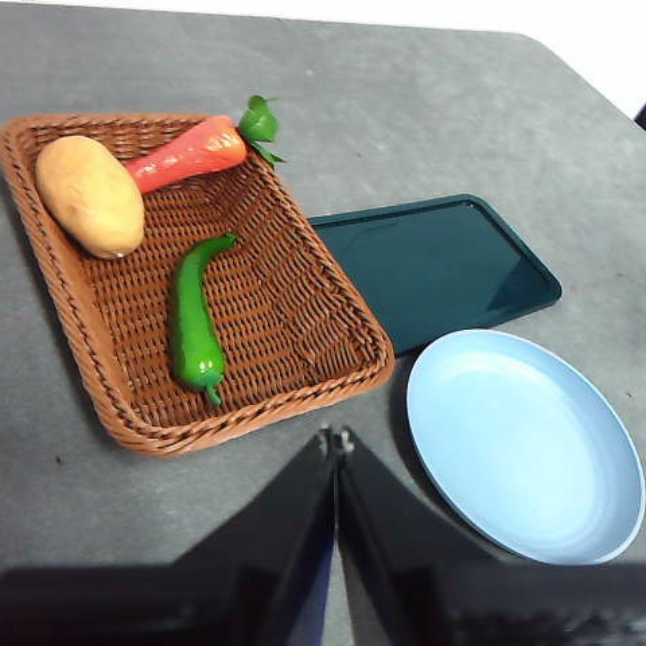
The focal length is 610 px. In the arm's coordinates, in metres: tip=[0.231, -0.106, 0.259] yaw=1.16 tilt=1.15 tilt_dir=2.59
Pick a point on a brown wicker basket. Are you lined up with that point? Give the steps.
Brown wicker basket: at (101, 365)
Where the gripper would land if lowered vertically: below the image
Error right in the image ≈ -0.082 m
Error up in the image ≈ 0.148 m
Image right, in the arm's axes = (cos(yaw), sin(yaw)) = (cos(1.16), sin(1.16)) = (0.399, 0.917)
Image up, in the arm's axes = (-sin(yaw), cos(yaw)) = (-0.917, 0.399)
Move = error right * image right + error up * image up = -0.082 * (0.399, 0.917) + 0.148 * (-0.917, 0.399) = (-0.168, -0.016) m
Target = tip + move = (0.231, -0.106) + (-0.168, -0.016) = (0.063, -0.122) m
Length of the move = sqrt((-0.168)^2 + (-0.016)^2) = 0.169 m
Lined up (within 0.02 m)? 0.169 >= 0.02, so no
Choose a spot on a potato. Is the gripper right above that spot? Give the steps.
Potato: at (90, 195)
Where the gripper would land if lowered vertically: below the image
Error right in the image ≈ -0.120 m
Error up in the image ≈ 0.274 m
Image right, in the arm's axes = (cos(yaw), sin(yaw)) = (cos(1.16), sin(1.16)) = (0.399, 0.917)
Image up, in the arm's axes = (-sin(yaw), cos(yaw)) = (-0.917, 0.399)
Move = error right * image right + error up * image up = -0.120 * (0.399, 0.917) + 0.274 * (-0.917, 0.399) = (-0.299, -0.001) m
Target = tip + move = (0.231, -0.106) + (-0.299, -0.001) = (-0.068, -0.107) m
Length of the move = sqrt((-0.299)^2 + (-0.001)^2) = 0.299 m
Lined up (within 0.02 m)? 0.299 >= 0.02, so no
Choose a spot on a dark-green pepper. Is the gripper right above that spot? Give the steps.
Dark-green pepper: at (194, 322)
Where the gripper would land if lowered vertically: below the image
Error right in the image ≈ -0.038 m
Error up in the image ≈ 0.210 m
Image right, in the arm's axes = (cos(yaw), sin(yaw)) = (cos(1.16), sin(1.16)) = (0.399, 0.917)
Image up, in the arm's axes = (-sin(yaw), cos(yaw)) = (-0.917, 0.399)
Move = error right * image right + error up * image up = -0.038 * (0.399, 0.917) + 0.210 * (-0.917, 0.399) = (-0.208, 0.049) m
Target = tip + move = (0.231, -0.106) + (-0.208, 0.049) = (0.023, -0.057) m
Length of the move = sqrt((-0.208)^2 + 0.049^2) = 0.214 m
Lined up (within 0.02 m)? 0.214 >= 0.02, so no
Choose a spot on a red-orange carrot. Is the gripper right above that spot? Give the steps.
Red-orange carrot: at (187, 151)
Where the gripper would land if lowered vertically: below the image
Error right in the image ≈ -0.071 m
Error up in the image ≈ 0.363 m
Image right, in the arm's axes = (cos(yaw), sin(yaw)) = (cos(1.16), sin(1.16)) = (0.399, 0.917)
Image up, in the arm's axes = (-sin(yaw), cos(yaw)) = (-0.917, 0.399)
Move = error right * image right + error up * image up = -0.071 * (0.399, 0.917) + 0.363 * (-0.917, 0.399) = (-0.361, 0.080) m
Target = tip + move = (0.231, -0.106) + (-0.361, 0.080) = (-0.130, -0.026) m
Length of the move = sqrt((-0.361)^2 + 0.080^2) = 0.370 m
Lined up (within 0.02 m)? 0.370 >= 0.02, so no
